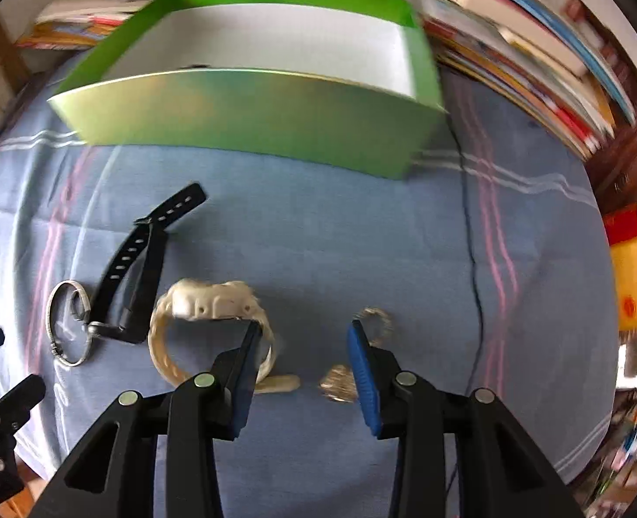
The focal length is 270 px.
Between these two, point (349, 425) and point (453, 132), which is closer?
point (349, 425)

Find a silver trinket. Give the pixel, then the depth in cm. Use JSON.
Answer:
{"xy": [336, 383], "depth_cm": 14.0}

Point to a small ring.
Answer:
(374, 320)

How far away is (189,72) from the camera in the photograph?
10.2 centimetres

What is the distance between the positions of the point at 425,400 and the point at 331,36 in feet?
1.09

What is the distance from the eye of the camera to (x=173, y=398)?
0.06 m

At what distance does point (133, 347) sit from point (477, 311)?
0.23 meters

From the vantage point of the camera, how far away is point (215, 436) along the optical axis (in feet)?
0.20

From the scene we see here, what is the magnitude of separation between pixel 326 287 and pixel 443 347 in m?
0.09

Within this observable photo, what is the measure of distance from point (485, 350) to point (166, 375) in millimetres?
195

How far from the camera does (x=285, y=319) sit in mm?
148

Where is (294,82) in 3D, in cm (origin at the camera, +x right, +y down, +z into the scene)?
(-1.1, -8.6, 11.0)

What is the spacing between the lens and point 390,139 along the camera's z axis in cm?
14.2

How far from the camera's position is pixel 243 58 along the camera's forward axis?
204 mm

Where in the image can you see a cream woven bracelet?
[210, 321]

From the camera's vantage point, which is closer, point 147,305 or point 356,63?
point 147,305

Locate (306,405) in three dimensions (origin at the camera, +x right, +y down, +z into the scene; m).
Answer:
(-0.006, 0.082, 0.136)

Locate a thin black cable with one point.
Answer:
(471, 248)

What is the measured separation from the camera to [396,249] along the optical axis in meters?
0.17

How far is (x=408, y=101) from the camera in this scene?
111 mm
